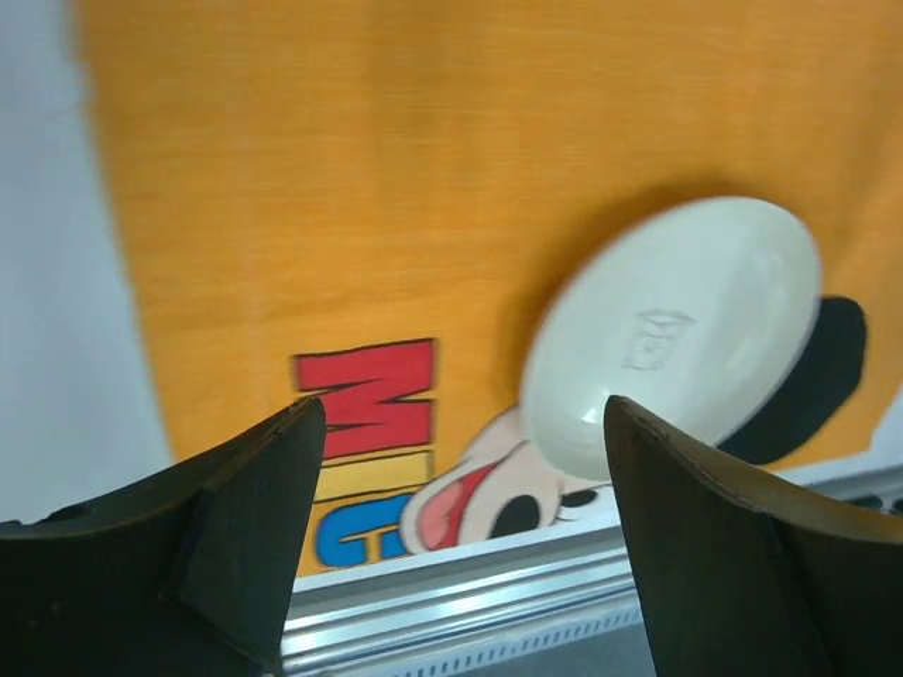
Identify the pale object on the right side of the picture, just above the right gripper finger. It is a white oval dish or plate.
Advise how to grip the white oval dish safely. Grip it gently by its rim and keep it level, as it may be breakable.
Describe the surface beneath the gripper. It is an orange surface printed with a cartoon character and colourful letters.
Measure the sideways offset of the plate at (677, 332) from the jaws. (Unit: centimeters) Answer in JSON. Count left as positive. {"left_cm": -13.5}
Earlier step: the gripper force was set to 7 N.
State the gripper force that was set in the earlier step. The gripper force was set to 7 N.
